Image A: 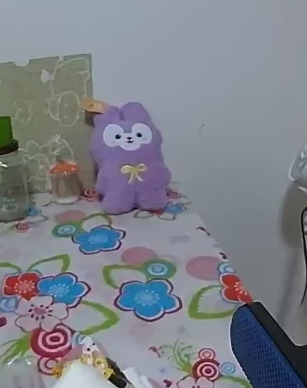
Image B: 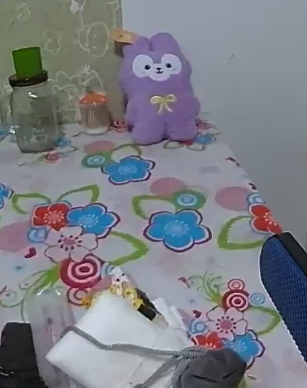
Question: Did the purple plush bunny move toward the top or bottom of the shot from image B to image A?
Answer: bottom

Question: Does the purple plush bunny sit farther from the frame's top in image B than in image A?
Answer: no

